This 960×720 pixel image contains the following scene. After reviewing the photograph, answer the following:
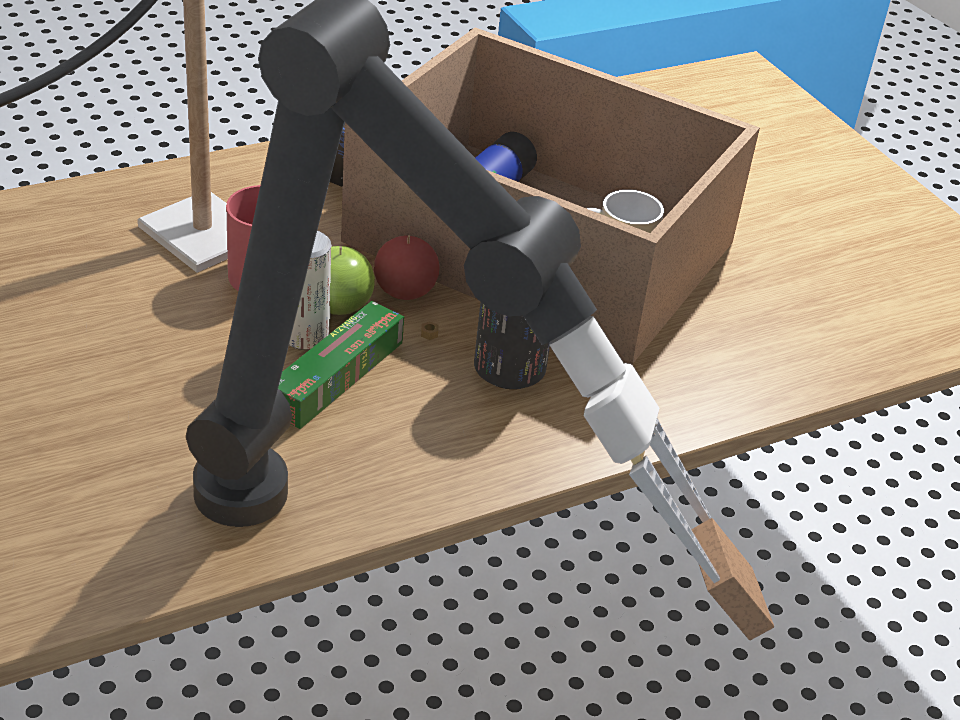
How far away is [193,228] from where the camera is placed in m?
1.808

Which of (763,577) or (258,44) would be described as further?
(258,44)

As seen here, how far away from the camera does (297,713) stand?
2.161m

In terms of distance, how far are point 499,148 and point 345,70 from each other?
0.829m

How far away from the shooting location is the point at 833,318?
5.921ft

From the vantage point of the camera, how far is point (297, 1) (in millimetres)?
3865

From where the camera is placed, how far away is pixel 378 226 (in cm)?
179.2

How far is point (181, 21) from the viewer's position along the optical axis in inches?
146.79

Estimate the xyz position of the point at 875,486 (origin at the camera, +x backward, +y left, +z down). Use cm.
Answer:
(-263.8, -69.8, 22.3)

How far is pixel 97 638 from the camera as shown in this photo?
1344 mm

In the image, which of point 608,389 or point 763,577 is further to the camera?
point 763,577

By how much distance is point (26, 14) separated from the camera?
3687 mm

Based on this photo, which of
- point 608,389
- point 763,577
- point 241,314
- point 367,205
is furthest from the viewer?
point 763,577

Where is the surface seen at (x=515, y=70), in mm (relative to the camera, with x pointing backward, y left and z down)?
(-1926, -46, -373)

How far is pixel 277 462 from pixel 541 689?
89.5cm

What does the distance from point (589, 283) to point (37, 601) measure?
682mm

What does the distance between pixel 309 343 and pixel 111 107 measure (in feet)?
6.313

